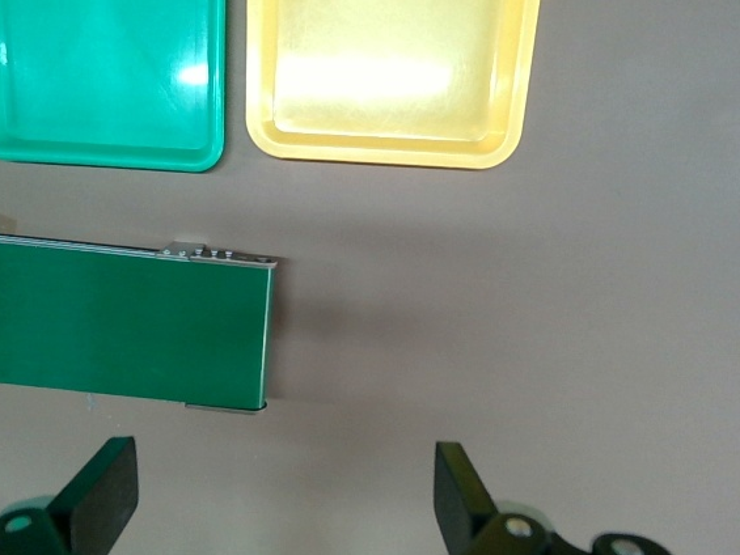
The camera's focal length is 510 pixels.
### Which side would I find the yellow tray at pixel (389, 58) on relative to my fingers, left or right? Answer in JSON.
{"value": "right"}

### If the gripper moves 50 centimeters in the direction it points, is it still short of the yellow tray at pixel (389, 58), or not? Answer in JSON.
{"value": false}

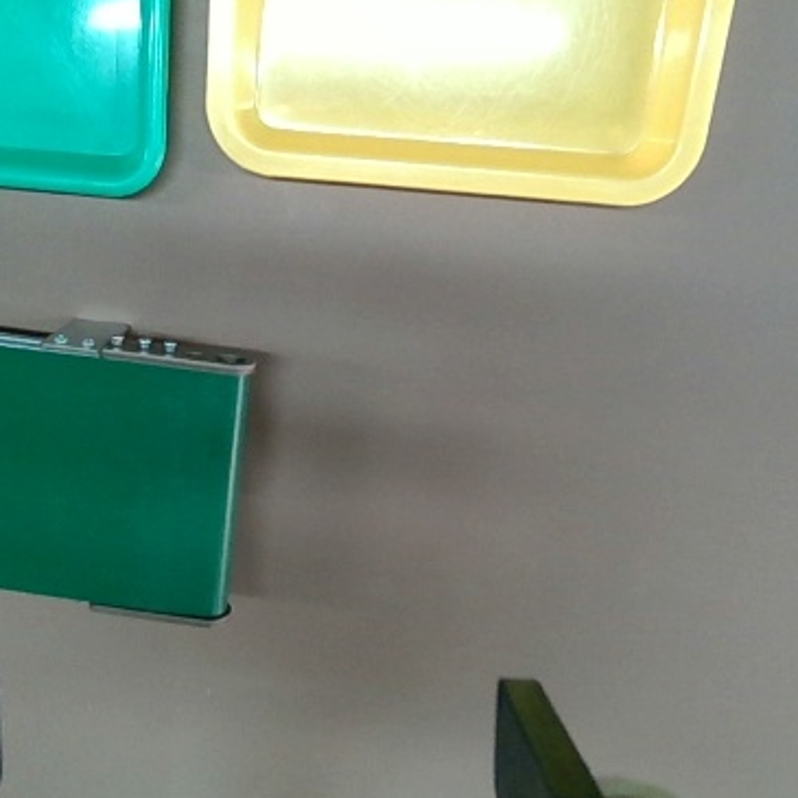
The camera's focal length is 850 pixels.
### Which side would I find the yellow tray at pixel (477, 27) on relative to my fingers, left or right? Answer in JSON.
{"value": "right"}

### If the gripper moves 20 centimeters in the direction it points, is it still short of the yellow tray at pixel (477, 27), or not? Answer in JSON.
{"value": true}

